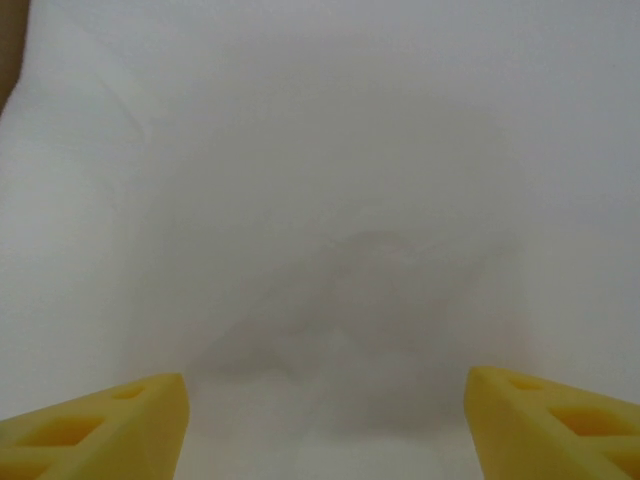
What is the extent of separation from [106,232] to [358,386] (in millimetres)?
79

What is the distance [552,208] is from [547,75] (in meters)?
0.037

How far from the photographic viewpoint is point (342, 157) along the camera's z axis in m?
0.105

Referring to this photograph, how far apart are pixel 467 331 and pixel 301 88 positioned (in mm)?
78

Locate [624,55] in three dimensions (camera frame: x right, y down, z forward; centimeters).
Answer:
(8.1, -5.0, 10.4)

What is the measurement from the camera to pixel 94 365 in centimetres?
10.2

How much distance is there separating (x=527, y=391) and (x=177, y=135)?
4.11 inches

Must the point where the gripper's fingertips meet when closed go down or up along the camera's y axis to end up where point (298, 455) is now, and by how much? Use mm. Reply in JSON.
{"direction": "down", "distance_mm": 19}

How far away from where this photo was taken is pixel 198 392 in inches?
3.95

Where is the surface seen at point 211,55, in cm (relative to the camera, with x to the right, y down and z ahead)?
(-3.1, -5.2, 10.9)

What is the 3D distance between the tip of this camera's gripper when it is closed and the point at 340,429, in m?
0.013

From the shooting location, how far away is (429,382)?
9.8cm

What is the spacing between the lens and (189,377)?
101 mm

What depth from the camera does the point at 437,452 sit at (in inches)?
3.76

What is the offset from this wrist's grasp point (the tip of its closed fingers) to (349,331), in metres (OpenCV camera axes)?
(0.006, -0.012, 0.007)

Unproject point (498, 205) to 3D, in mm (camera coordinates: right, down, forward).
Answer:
(47, -9, 102)

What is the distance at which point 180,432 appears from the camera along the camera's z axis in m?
0.091

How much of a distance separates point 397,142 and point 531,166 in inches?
1.42

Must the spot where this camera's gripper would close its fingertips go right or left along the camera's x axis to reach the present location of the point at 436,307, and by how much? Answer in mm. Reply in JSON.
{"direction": "right", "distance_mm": 28}

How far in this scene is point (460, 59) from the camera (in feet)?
0.350

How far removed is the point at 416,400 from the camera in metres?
0.097
